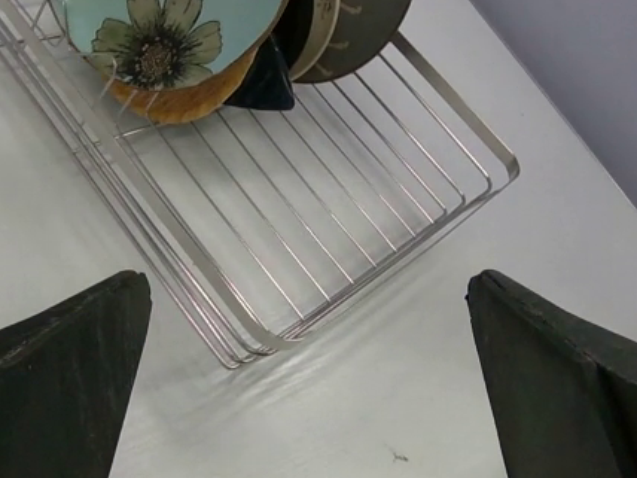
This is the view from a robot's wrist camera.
Measured from the camera, the flower design at pixel column 157, row 39 is 15.4 inches away.
The spot at pixel column 456, row 145 lies at roughly 26.0 inches from the camera.
The camera's distance to the spot at pixel column 274, row 151 comes out to 21.0 inches.
Depth comparison of the spot at pixel column 215, row 163 and the spot at pixel column 198, row 308: the farther is the spot at pixel column 215, row 163.
